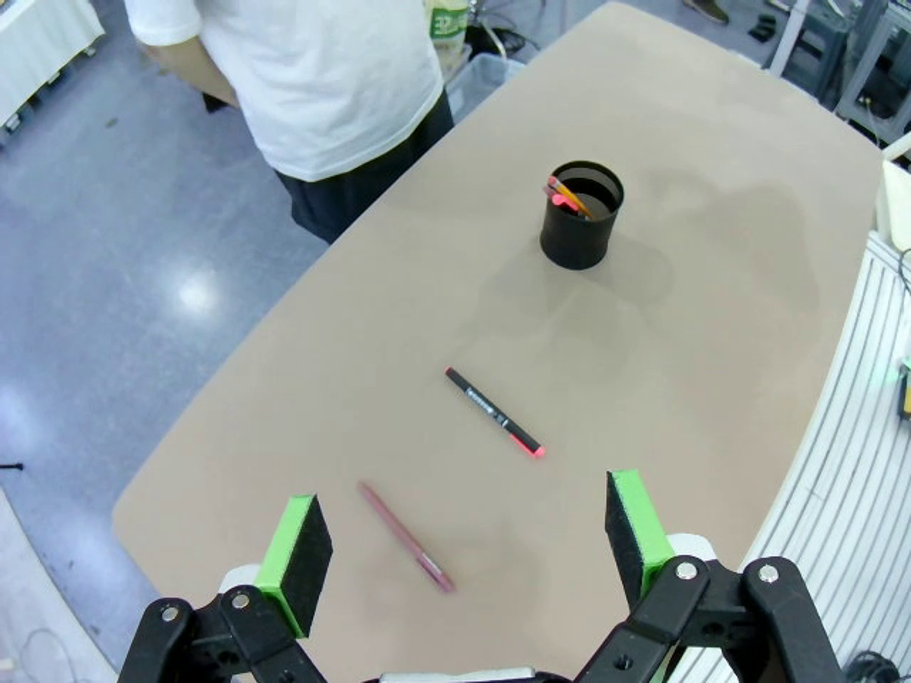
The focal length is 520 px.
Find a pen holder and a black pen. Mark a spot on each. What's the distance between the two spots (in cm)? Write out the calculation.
Pen holder: at (574, 241), depth ≈ 54.9 cm
Black pen: at (517, 433), depth ≈ 52.0 cm
Gap in the image plane ≈ 21.5 cm
Depth gap = 54.9 - 52.0 = 2.9 cm
Straight-line distance = √(gap in the image plane² + depth gap²) = √(21.5² + 2.9²) = 21.7 cm
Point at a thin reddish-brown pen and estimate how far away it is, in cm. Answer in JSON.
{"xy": [396, 527], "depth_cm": 49.5}
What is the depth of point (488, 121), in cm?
69.3
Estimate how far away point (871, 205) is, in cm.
61.6
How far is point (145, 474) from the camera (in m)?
0.532
